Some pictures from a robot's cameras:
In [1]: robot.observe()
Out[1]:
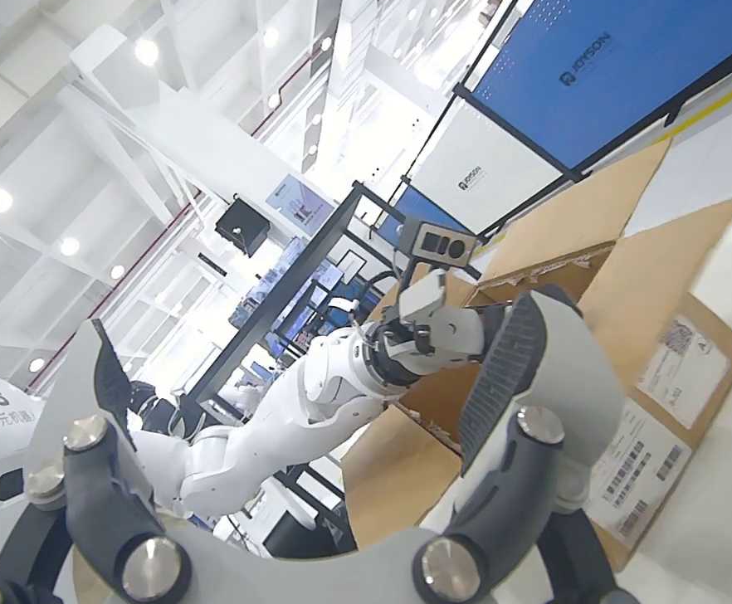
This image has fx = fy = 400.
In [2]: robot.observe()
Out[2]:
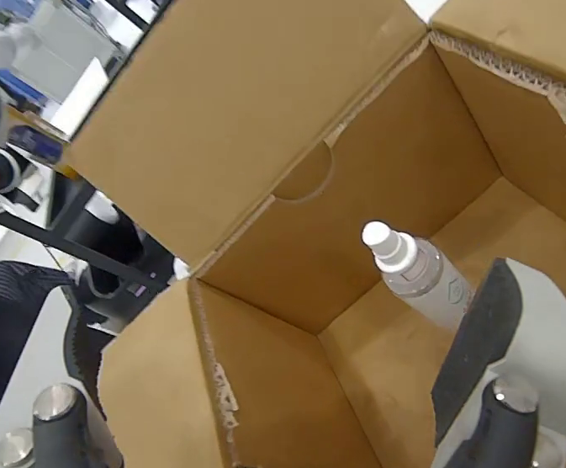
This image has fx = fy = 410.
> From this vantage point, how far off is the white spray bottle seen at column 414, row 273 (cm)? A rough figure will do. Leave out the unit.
24
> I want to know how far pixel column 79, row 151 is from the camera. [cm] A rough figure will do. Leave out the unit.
28
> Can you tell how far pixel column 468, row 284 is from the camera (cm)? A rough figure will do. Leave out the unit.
29
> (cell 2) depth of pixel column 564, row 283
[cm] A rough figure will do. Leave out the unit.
27
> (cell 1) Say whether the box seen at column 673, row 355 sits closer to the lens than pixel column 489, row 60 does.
Yep
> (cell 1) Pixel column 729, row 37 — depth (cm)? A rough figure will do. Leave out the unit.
182
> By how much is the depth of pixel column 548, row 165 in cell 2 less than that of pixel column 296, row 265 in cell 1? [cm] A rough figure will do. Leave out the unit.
84
